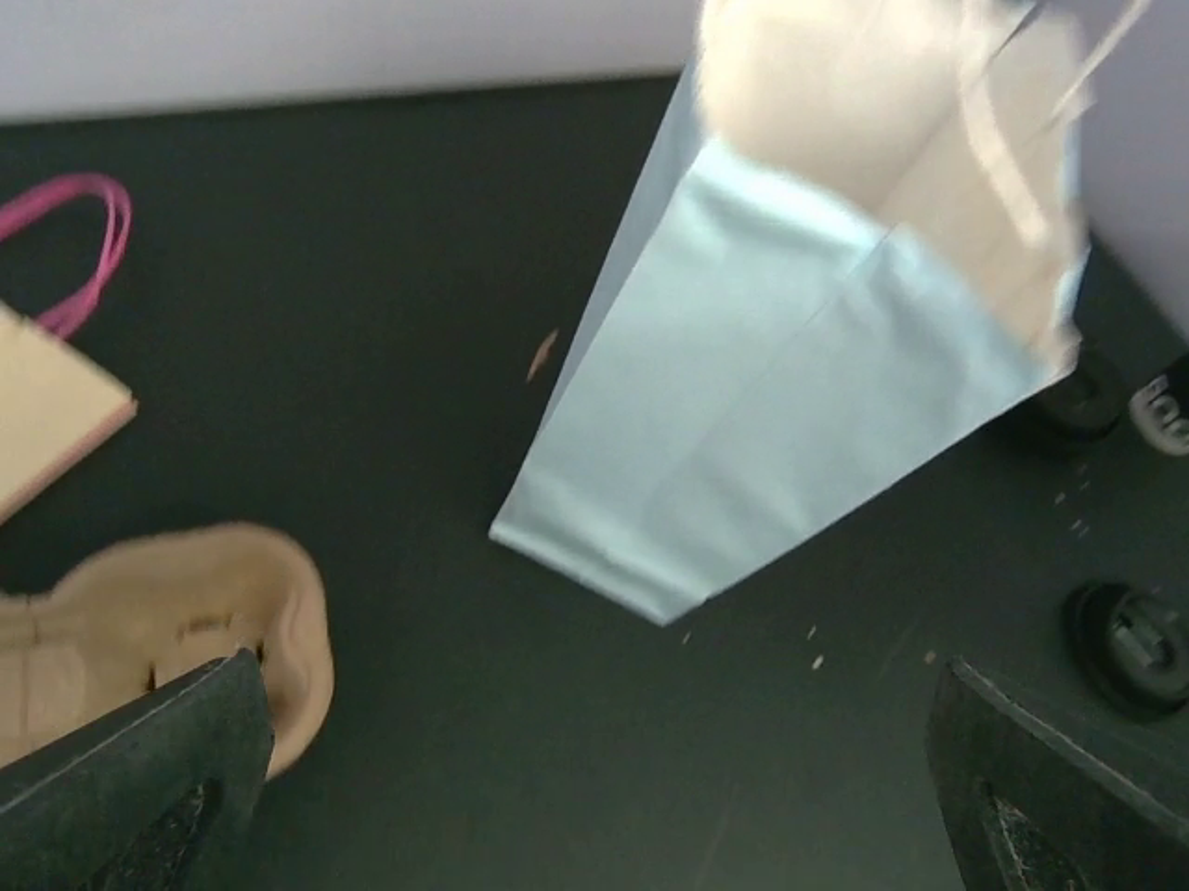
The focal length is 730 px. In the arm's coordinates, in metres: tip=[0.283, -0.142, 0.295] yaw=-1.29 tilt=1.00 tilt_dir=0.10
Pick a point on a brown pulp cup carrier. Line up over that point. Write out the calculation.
Brown pulp cup carrier: pixel (162, 604)
Where the gripper would land: (444, 823)
Error right in the picture ≈ -0.131 m
Error up in the picture ≈ 0.078 m
Picture right, in the arm's axes = (cos(yaw), sin(yaw)) = (cos(-1.29), sin(-1.29)) = (0.277, -0.961)
Picture up, in the arm's axes = (-sin(yaw), cos(yaw)) = (0.961, 0.277)
Move = error right * picture right + error up * picture up = -0.131 * (0.277, -0.961) + 0.078 * (0.961, 0.277) = (0.039, 0.147) m
New position = tip + move = (0.283, -0.142) + (0.039, 0.147) = (0.322, 0.005) m
Length of the move = sqrt(0.039^2 + 0.147^2) = 0.152 m
Lined up before the move (within 0.02 m)? 0.152 >= 0.02, so no
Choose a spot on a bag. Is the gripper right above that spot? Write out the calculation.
Bag: pixel (836, 286)
Where the gripper would land: (444, 823)
Error right in the picture ≈ 0.077 m
Error up in the picture ≈ 0.123 m
Picture right, in the arm's axes = (cos(yaw), sin(yaw)) = (cos(-1.29), sin(-1.29)) = (0.277, -0.961)
Picture up, in the arm's axes = (-sin(yaw), cos(yaw)) = (0.961, 0.277)
Move = error right * picture right + error up * picture up = 0.077 * (0.277, -0.961) + 0.123 * (0.961, 0.277) = (0.140, -0.040) m
New position = tip + move = (0.283, -0.142) + (0.140, -0.040) = (0.423, -0.182) m
Length of the move = sqrt(0.140^2 + (-0.040)^2) = 0.146 m
Lined up (within 0.02 m)? 0.146 >= 0.02, so no
